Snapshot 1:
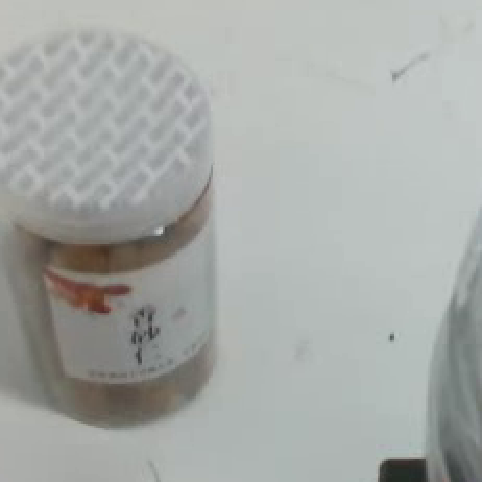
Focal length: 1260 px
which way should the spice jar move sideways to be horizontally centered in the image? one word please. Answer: Right
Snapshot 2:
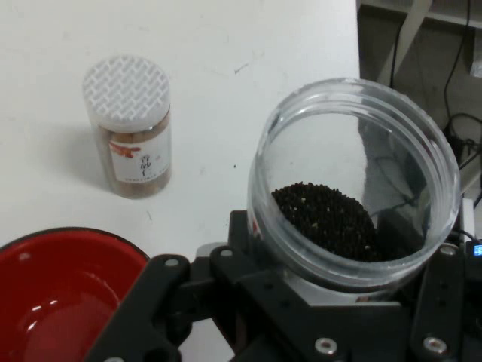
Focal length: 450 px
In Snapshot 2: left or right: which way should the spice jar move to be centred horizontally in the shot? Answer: Right
